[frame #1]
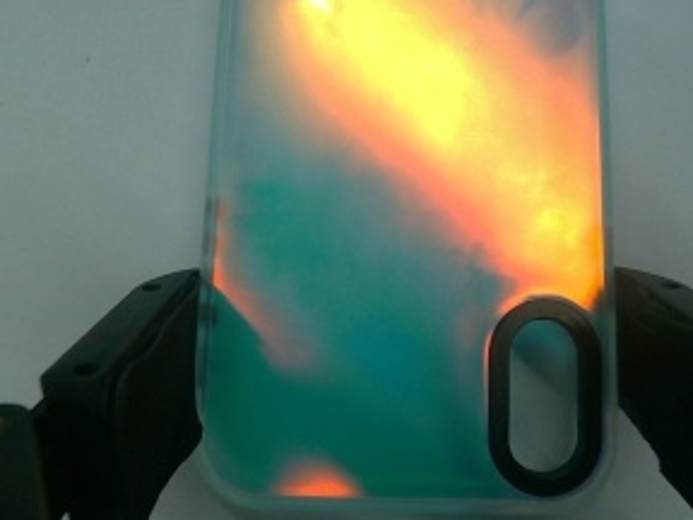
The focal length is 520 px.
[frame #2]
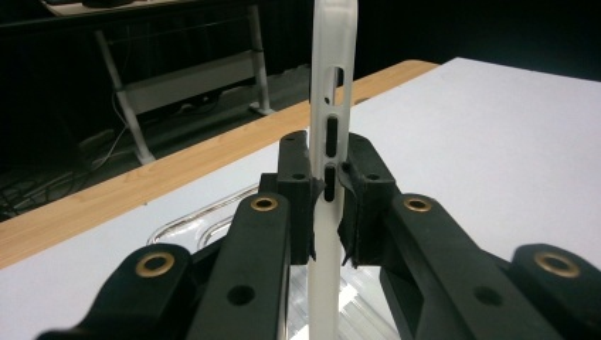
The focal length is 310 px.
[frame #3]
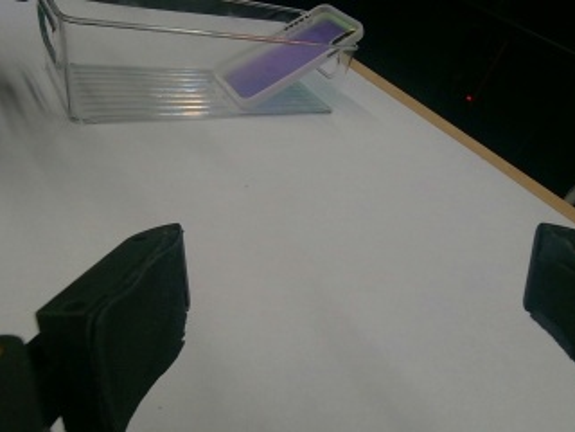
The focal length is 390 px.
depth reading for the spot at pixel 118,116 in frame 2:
152 cm
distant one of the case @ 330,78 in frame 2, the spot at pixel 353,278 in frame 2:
the spot at pixel 353,278 in frame 2
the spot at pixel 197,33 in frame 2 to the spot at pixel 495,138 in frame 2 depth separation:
127 cm
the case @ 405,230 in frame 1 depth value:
8 cm
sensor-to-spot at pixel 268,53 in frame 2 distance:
219 cm
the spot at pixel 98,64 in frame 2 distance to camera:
128 cm
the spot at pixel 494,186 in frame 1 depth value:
8 cm
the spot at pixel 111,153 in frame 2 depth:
157 cm
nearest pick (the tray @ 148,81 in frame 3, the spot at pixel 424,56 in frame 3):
the tray @ 148,81 in frame 3
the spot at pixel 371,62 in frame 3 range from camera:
162 cm
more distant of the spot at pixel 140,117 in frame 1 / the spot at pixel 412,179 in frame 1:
the spot at pixel 140,117 in frame 1
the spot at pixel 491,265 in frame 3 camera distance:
29 cm
